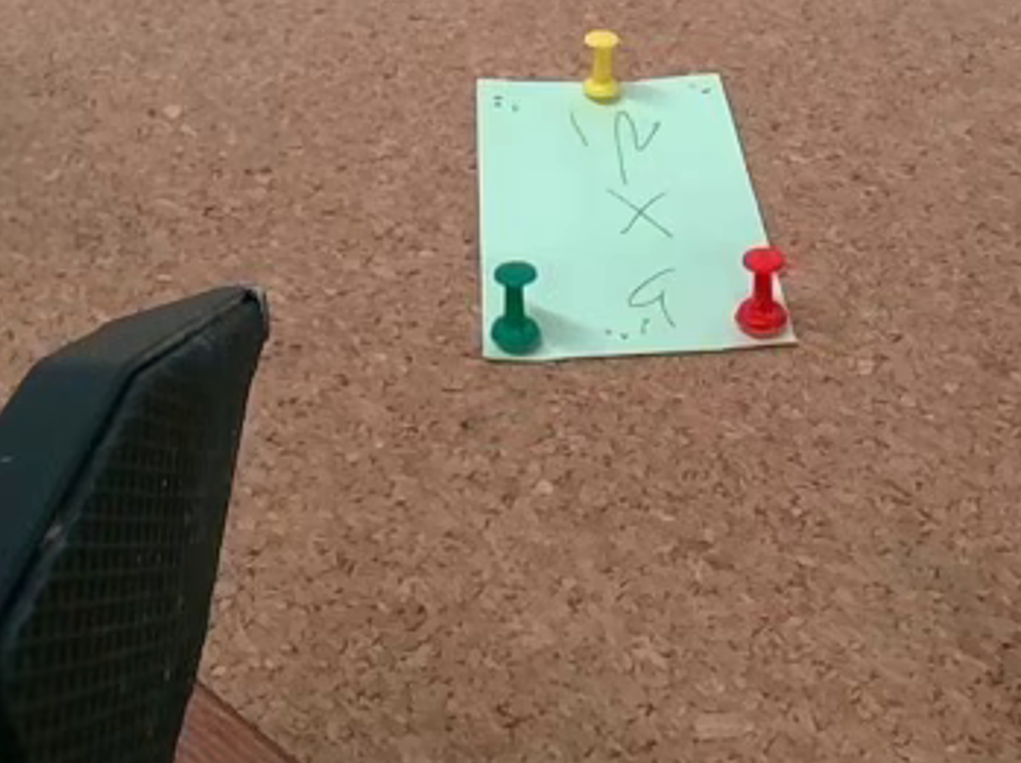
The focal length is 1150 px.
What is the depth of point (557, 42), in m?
0.25
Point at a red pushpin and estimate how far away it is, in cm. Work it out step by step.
Location: (765, 293)
Opposite edges: (762, 247), (762, 337)
Size in the image = 337 − 247 = 90 px
Actual size ≈ 1.5 cm
Depth = focal length × actual size / size in the image = 1150 × 1.5 / 90 = 19.2 cm
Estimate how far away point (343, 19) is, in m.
0.26
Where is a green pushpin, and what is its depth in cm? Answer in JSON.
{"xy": [513, 320], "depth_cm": 18.3}
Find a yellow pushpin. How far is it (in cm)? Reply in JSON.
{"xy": [598, 65], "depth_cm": 23.1}
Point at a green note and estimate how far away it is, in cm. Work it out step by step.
Location: (630, 220)
Opposite edges: (480, 221), (758, 213)
Size in the image = √((758 − 480)² + (221 − 213)²) = 278 px
Actual size ≈ 5.0 cm
Depth = focal length × actual size / size in the image = 1150 × 5.0 / 278 = 20.7 cm
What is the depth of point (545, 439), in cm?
17.0
